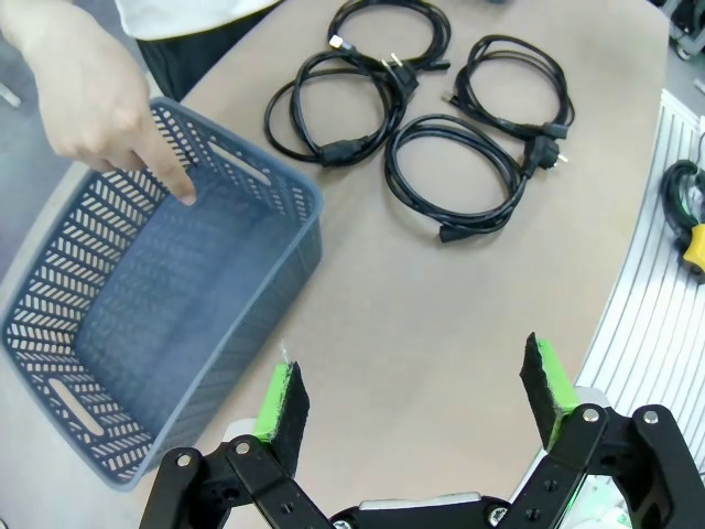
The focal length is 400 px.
Depth difference? the surface at (610, 67) vs. the surface at (625, 465). 40.6cm.
In this picture, how far from the camera is the surface at (566, 151)? 44.9cm.
Camera-wise, the surface at (606, 238) or the surface at (613, 298), which is closer? The surface at (606, 238).
how far away is the surface at (368, 170) from the camera in this shot 44.7cm.
Are the camera and the surface at (358, 289) separated by more than 89cm? (Y/N) N.
How far is the surface at (610, 67) to the surface at (566, 151)? 22.2cm.
need distance the surface at (613, 298) to the surface at (368, 170) 43.4cm.
